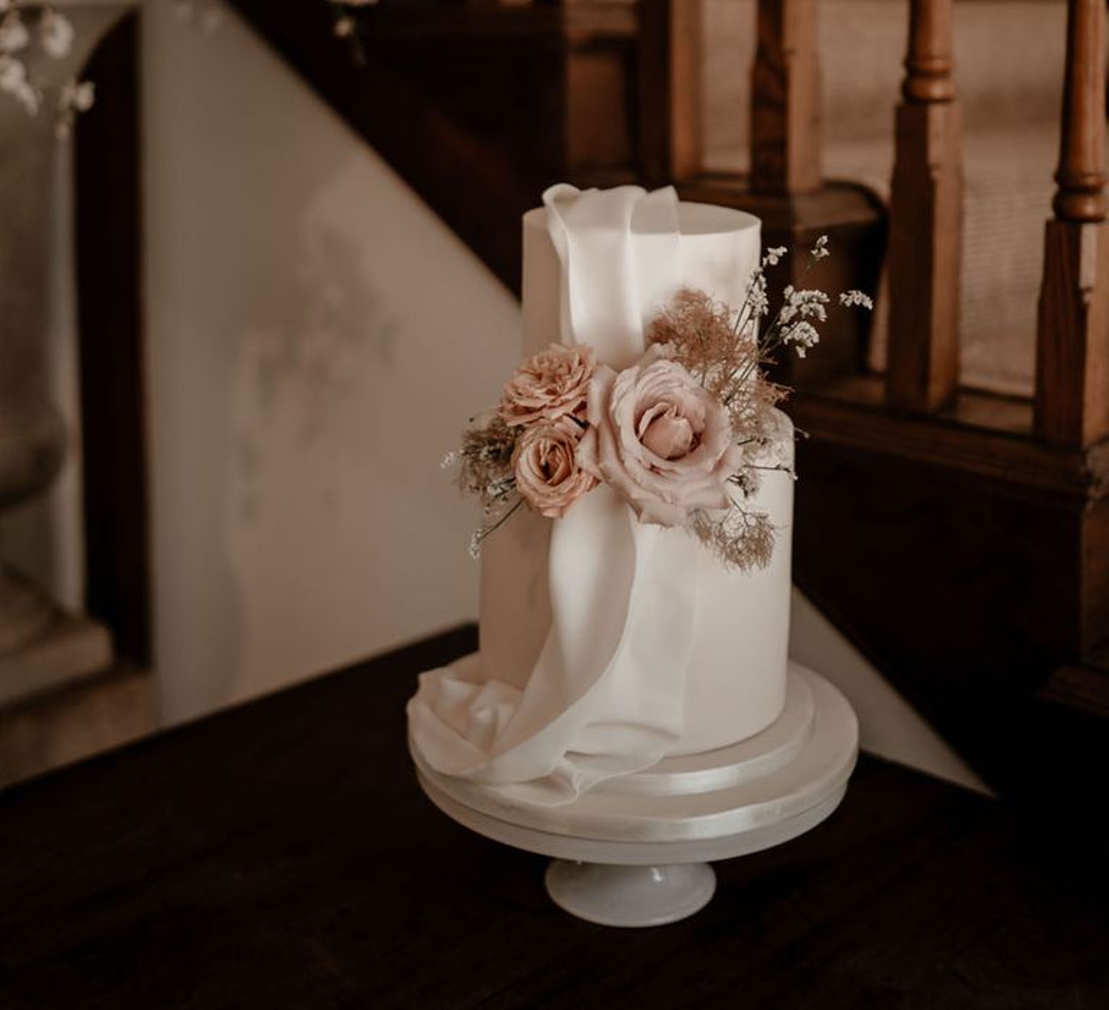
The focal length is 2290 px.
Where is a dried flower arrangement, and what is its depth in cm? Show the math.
Position in the image: (654, 420)
Endpoints: (470, 492), (871, 308)
Size in the image = sqrt((871 - 470)^2 + (492 - 308)^2) = 441 px
Real size: about 27.3 cm
Distance = focal length * real size / size in the image = 2290 * 27.3 / 441 = 141.8 cm
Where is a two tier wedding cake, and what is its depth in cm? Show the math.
Position in the image: (625, 507)
Endpoints: (569, 801), (673, 191)
Size in the image = sqrt((673 - 569)^2 + (801 - 191)^2) = 619 px
Real size: about 39.5 cm
Distance = focal length * real size / size in the image = 2290 * 39.5 / 619 = 146.1 cm
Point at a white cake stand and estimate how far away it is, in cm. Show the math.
Position in the image: (672, 814)
Endpoints: (459, 823), (854, 758)
Size in the image = sqrt((854 - 459)^2 + (823 - 758)^2) = 400 px
Real size: about 26.0 cm
Distance = focal length * real size / size in the image = 2290 * 26.0 / 400 = 148.8 cm
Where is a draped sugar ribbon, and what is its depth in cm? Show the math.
Position in the image: (591, 559)
Endpoints: (552, 801), (638, 191)
Size in the image = sqrt((638 - 552)^2 + (801 - 191)^2) = 616 px
Real size: about 39.3 cm
Distance = focal length * real size / size in the image = 2290 * 39.3 / 616 = 146.1 cm
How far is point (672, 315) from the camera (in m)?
1.454
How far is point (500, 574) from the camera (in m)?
1.532
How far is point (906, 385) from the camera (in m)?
1.728
